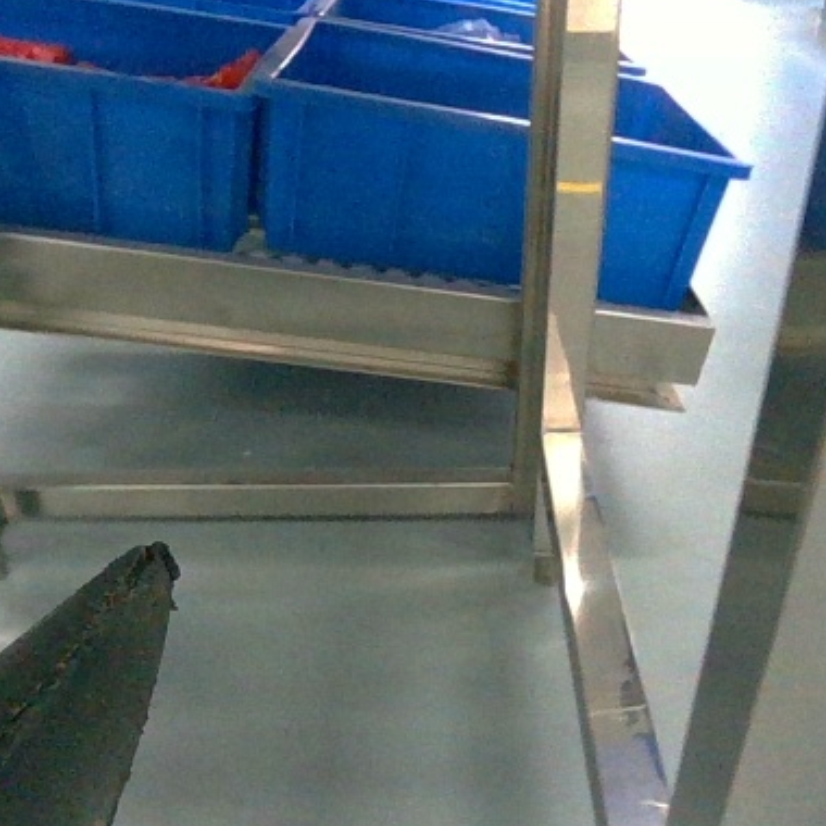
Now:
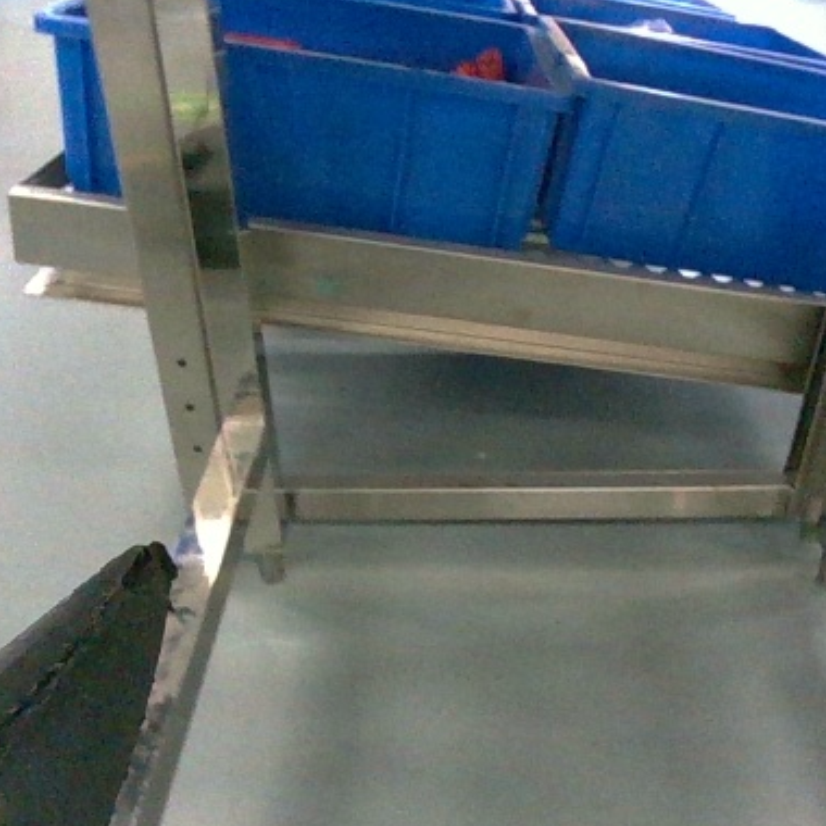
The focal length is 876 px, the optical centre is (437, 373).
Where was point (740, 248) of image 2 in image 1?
[456, 246]
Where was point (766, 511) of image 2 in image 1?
[492, 508]
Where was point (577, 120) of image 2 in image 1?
[265, 121]
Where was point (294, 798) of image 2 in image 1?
out of view
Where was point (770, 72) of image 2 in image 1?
hidden
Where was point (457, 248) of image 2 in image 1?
[152, 248]
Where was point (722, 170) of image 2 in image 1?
[421, 169]
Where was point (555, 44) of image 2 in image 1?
[280, 46]
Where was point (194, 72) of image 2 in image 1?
out of view
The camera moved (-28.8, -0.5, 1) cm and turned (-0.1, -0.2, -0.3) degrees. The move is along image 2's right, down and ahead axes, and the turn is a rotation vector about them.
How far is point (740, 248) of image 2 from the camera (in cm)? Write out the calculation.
Same point in image 1: (456, 246)
Lens distortion: small
Corrected for the turn = (456, 246) rotated by (0.1, 0.2, 0.3) degrees = (460, 245)
Parallax in x = 460 - 740 = -280 px
Pixels from centre = 460 - 437 = 23 px
Depth = (focal length × move right - pixels from centre × move ahead) / parallax = (876 × (-28.8) - 23 × 1) / (-280) = (-25228.8 - 23) / (-280) = -25251.8 / (-280) = 90.2 cm
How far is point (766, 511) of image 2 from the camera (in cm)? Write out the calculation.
Same point in image 1: (492, 508)
Lens distortion: small
Corrected for the turn = (492, 508) rotated by (0.1, 0.2, 0.3) degrees = (494, 507)
Parallax in x = 494 - 766 = -272 px
Pixels from centre = 494 - 437 = 57 px
Depth = (focal length × move right - pixels from centre × move ahead) / parallax = (876 × (-28.8) - 57 × 1) / (-272) = (-25228.8 - 57) / (-272) = -25285.8 / (-272) = 93.0 cm
